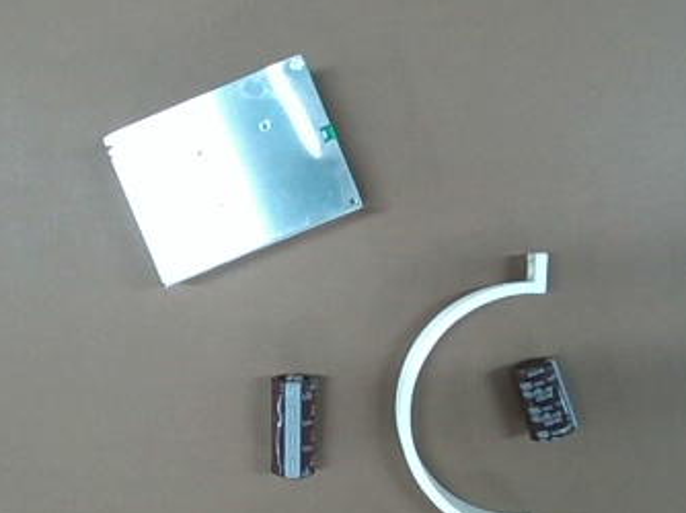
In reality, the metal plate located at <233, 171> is 130 mm wide.
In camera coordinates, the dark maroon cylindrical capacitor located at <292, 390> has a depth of 494 mm.
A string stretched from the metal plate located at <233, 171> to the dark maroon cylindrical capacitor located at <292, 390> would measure 140 mm.
